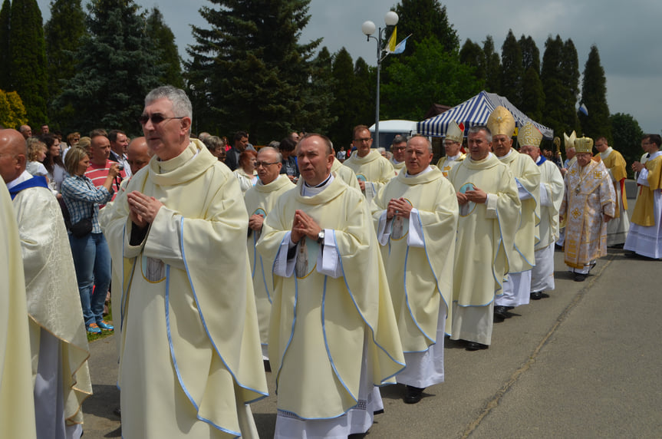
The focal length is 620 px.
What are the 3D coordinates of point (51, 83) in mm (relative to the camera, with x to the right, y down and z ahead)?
(-18630, -9060, 41062)

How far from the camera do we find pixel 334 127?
52.5 m

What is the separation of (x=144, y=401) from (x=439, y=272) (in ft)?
9.75

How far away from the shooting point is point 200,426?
312 centimetres

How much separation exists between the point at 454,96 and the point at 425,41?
5051 mm

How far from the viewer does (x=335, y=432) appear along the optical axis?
3.92m

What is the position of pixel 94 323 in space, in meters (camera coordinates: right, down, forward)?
(-2.60, 1.14, 6.79)

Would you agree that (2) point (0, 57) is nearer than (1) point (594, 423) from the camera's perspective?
No

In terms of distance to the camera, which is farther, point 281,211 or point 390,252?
point 390,252

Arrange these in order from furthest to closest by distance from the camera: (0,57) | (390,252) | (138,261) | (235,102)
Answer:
1. (0,57)
2. (235,102)
3. (390,252)
4. (138,261)

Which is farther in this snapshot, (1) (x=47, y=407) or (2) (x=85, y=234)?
(2) (x=85, y=234)

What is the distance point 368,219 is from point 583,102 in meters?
72.7

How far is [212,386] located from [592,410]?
3.13 metres

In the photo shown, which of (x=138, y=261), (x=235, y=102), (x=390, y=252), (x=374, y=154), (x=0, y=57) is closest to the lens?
(x=138, y=261)

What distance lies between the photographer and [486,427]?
4.48 metres

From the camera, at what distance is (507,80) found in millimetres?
62750

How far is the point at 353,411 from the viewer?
4.20 meters

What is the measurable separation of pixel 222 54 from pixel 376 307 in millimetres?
28629

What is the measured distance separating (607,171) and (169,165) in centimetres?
944

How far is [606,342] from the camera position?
666cm

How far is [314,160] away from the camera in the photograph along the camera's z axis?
4012 mm

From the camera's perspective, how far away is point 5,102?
28828 mm

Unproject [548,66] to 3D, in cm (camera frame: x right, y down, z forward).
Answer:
(2304, -1624, 6550)
